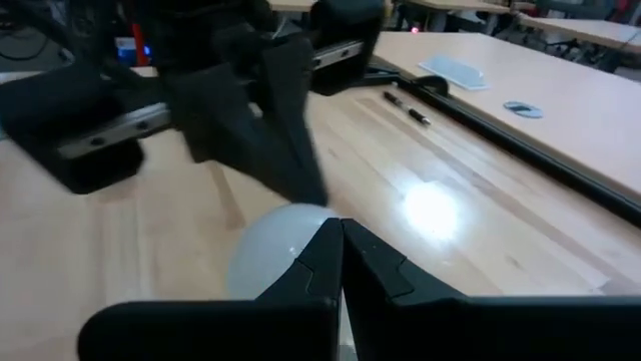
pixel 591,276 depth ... 31.1 cm
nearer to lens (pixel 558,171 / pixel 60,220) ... pixel 60,220
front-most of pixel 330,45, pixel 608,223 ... pixel 330,45
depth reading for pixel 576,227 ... 37.1 cm
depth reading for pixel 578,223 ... 37.8 cm
